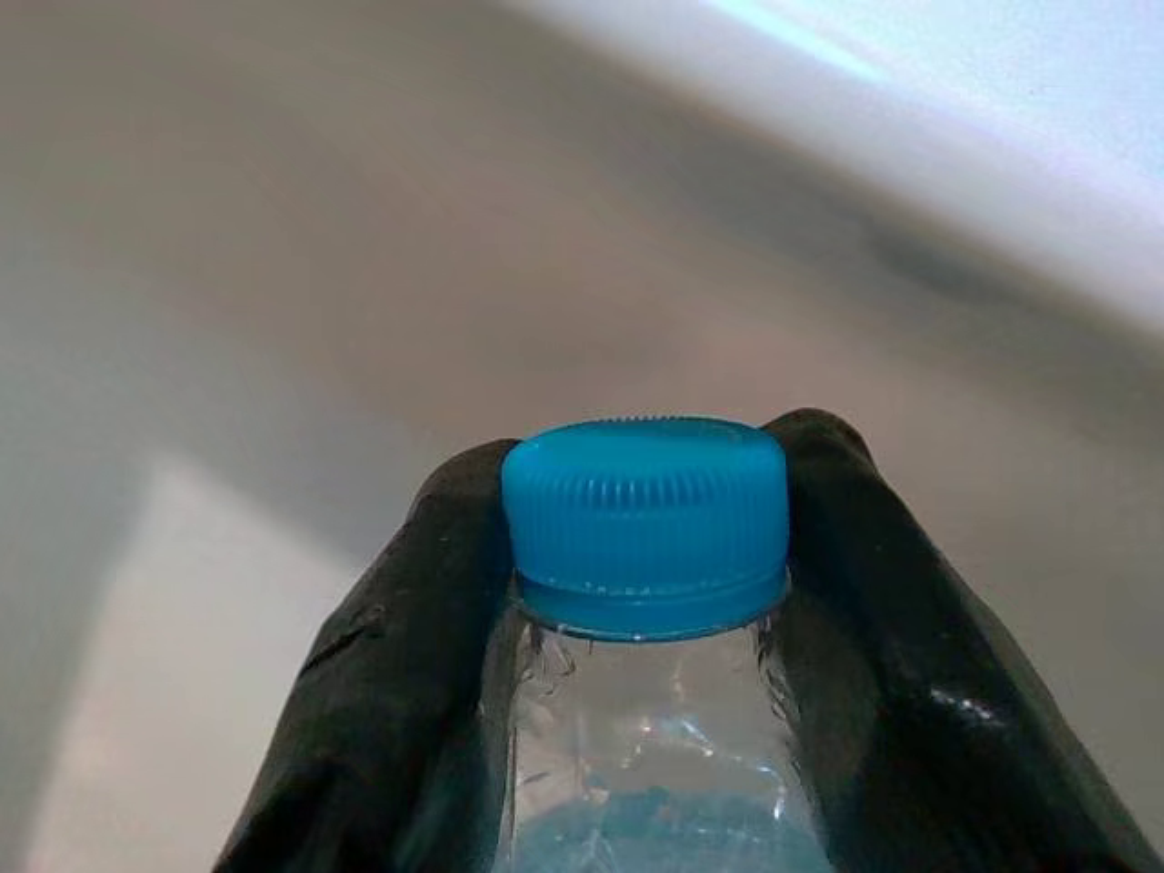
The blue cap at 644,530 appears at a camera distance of 7.1 centimeters.
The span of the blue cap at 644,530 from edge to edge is 2.9 centimeters.
